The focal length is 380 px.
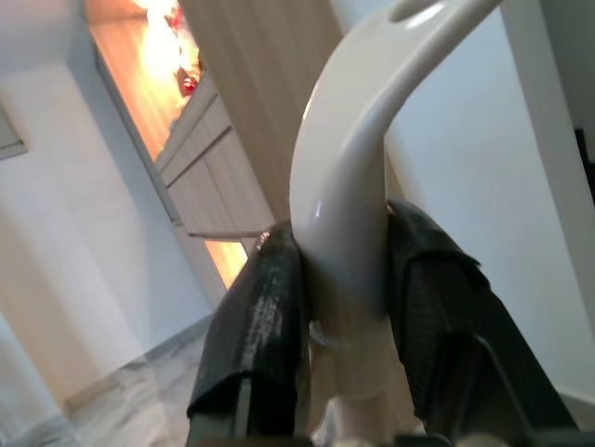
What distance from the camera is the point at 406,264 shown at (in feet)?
0.214

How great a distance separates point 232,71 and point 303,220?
3.178ft

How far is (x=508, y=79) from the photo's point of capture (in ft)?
2.685

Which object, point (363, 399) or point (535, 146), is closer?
point (363, 399)

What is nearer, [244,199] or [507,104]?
[507,104]

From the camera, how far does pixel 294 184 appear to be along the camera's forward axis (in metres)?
0.075

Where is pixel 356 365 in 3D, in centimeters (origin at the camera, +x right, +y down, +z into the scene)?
(1.4, 3.5, 9.0)

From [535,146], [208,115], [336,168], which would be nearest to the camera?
[336,168]

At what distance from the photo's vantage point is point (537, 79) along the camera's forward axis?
81.6 cm

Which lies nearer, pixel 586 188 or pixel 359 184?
pixel 359 184

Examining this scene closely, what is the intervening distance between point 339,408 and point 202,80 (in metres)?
1.043

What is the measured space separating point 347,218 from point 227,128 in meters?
0.989

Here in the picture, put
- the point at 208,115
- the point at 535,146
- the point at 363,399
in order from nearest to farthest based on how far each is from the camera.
the point at 363,399, the point at 535,146, the point at 208,115

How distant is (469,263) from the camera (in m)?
0.064

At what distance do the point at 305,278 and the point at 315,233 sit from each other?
0.012 meters

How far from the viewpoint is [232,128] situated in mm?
974

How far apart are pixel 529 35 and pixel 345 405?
96.4cm

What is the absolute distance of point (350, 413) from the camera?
0.098m

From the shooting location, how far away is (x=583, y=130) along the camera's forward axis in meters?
0.864

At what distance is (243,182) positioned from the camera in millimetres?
1085

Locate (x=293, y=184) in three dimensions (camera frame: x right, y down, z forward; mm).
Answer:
(-1, -7, 76)

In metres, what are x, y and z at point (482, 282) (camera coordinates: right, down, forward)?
(0.031, 0.010, 0.062)

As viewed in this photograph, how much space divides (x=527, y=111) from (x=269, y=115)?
1.983ft
